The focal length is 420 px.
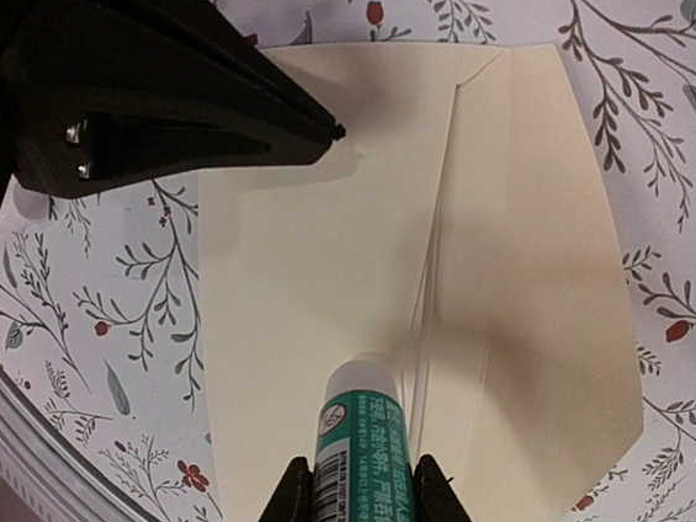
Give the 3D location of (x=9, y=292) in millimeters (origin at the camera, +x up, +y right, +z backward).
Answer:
(-20, -209, -201)

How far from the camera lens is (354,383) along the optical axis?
0.108 metres

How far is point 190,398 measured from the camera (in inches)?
6.81

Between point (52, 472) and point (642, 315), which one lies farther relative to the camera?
point (52, 472)

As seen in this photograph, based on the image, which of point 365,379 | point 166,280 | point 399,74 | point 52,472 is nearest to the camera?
point 365,379

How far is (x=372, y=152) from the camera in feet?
0.445

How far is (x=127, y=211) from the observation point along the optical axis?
0.166 metres

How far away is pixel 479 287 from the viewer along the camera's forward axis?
0.134 meters

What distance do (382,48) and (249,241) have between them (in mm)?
83

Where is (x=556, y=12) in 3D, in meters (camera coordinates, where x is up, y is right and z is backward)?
(0.084, 0.070, -0.113)

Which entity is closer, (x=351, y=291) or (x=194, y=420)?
(x=351, y=291)

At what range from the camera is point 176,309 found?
167 mm

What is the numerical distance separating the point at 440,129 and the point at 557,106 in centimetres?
4.0

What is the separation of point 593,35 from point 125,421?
268 millimetres

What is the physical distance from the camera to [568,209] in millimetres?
123

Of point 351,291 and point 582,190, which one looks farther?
point 351,291

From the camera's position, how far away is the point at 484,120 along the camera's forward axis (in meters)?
0.125

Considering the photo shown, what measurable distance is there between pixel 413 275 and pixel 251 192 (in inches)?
2.53

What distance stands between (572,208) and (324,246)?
84 millimetres

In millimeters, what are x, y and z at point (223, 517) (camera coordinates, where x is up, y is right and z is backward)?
(-132, -64, -182)

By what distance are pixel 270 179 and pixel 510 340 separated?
0.101m

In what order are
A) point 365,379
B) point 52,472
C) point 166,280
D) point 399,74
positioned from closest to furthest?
point 365,379 < point 399,74 < point 166,280 < point 52,472

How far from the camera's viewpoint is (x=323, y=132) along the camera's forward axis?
0.104 metres
